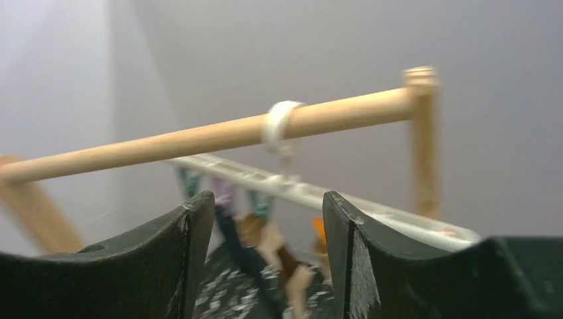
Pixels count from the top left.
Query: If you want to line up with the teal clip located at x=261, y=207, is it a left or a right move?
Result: Left.
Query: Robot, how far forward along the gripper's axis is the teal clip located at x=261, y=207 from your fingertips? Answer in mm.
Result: 107 mm.
